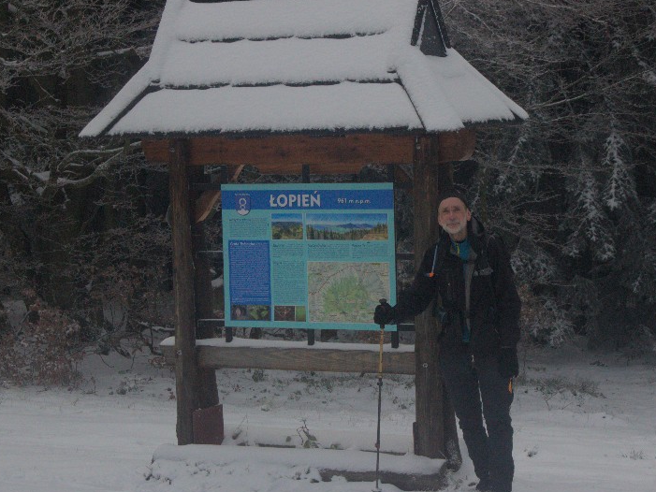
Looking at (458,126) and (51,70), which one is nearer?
(458,126)

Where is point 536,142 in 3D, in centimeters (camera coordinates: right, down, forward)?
(396, -196, 1661)

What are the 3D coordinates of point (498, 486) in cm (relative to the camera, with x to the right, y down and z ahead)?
(114, 161, 585)

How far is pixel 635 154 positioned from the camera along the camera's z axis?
1850 centimetres

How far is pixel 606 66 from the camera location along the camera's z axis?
17.1 m

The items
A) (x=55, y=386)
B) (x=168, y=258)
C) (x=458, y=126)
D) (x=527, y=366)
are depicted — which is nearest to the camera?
(x=458, y=126)

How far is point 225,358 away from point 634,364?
14178mm

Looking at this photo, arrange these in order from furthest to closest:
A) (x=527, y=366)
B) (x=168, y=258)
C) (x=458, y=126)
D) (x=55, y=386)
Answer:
(x=527, y=366) → (x=168, y=258) → (x=55, y=386) → (x=458, y=126)

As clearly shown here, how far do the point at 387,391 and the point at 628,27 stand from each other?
890cm

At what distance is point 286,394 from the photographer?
1344 cm

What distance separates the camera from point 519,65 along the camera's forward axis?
1337 cm

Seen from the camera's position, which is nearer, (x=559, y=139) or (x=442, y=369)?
(x=442, y=369)

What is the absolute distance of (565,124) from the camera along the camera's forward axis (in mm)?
16348

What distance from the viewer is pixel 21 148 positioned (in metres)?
14.3

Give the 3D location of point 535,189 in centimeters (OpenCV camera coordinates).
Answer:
(410, -112, 1727)

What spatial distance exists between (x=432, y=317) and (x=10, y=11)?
1088cm

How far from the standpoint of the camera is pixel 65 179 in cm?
1396

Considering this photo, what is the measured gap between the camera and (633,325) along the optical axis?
1899 centimetres

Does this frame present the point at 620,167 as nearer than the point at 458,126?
No

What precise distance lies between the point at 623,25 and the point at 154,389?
10.9 metres

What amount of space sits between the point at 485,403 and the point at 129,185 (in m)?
10.9

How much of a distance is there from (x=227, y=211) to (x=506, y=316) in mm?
2346

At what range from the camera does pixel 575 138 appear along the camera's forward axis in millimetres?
16688
